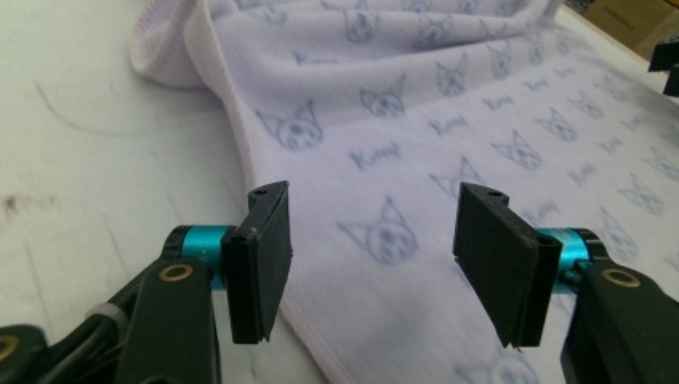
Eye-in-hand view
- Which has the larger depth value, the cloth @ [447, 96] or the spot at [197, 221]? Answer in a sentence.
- Of the cloth @ [447, 96] and the spot at [197, 221], the more remote from the camera is the cloth @ [447, 96].
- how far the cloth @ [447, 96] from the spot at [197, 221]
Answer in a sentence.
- The Euclidean distance from the cloth @ [447, 96] to the spot at [197, 221] measures 158 mm.
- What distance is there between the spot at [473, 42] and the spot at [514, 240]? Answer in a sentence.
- The distance separating the spot at [473, 42] and the spot at [514, 240] is roughly 208 mm.
